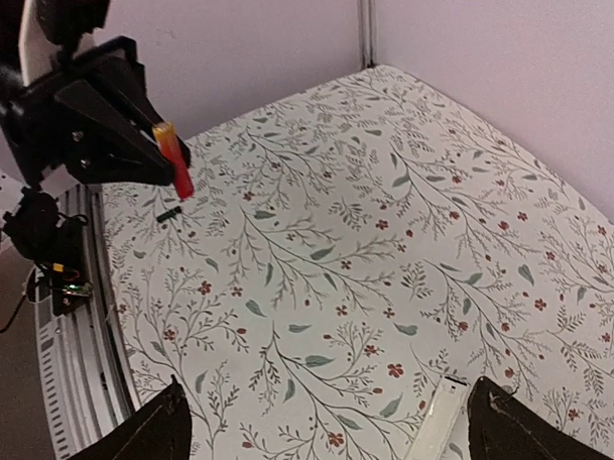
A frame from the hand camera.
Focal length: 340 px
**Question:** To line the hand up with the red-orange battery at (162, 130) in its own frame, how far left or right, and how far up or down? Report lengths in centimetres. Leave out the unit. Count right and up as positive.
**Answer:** (-7.9, 6.6)

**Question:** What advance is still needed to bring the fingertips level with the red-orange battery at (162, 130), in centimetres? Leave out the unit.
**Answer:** 9.3

